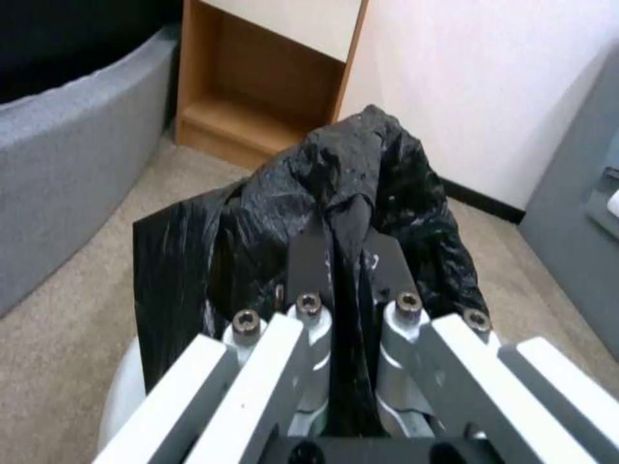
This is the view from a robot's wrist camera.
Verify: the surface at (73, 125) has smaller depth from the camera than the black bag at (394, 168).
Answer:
no
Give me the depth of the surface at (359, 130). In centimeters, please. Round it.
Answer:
16 cm
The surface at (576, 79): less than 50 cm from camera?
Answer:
no
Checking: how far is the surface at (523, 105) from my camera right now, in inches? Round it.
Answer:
43 in
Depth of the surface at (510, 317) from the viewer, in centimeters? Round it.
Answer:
79 cm
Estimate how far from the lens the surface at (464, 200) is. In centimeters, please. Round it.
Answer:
122 cm
